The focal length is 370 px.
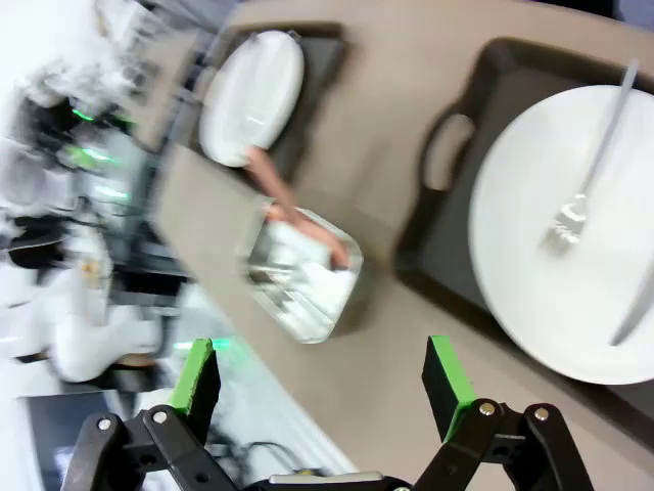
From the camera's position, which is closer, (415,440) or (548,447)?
(548,447)

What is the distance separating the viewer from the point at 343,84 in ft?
1.664

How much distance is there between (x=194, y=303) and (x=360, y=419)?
2.213 feet

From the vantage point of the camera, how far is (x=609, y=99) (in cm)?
25.3

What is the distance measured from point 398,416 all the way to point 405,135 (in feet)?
1.065

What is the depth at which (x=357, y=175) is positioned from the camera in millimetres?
467

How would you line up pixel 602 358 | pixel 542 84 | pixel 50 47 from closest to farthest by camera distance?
1. pixel 602 358
2. pixel 542 84
3. pixel 50 47

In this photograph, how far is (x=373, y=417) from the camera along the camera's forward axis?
397 millimetres

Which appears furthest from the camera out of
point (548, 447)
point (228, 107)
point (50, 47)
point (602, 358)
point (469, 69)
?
point (50, 47)

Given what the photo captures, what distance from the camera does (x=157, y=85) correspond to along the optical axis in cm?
180.7

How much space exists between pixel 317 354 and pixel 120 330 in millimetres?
514

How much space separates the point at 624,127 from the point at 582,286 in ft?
0.520

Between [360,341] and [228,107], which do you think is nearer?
[360,341]

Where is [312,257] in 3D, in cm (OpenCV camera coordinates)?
(-1.9, 0.5, 45.6)

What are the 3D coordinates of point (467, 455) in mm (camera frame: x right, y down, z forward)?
(33, 48, 75)

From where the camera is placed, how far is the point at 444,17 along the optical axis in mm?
404

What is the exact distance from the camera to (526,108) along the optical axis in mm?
325

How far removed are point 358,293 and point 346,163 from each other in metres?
0.172

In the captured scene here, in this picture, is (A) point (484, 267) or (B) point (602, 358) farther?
(A) point (484, 267)

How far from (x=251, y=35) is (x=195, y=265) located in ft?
1.728

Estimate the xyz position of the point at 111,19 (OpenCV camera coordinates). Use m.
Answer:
(-2.227, -2.399, 2.808)

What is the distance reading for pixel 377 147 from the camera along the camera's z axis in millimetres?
450

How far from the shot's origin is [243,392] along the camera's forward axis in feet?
2.591
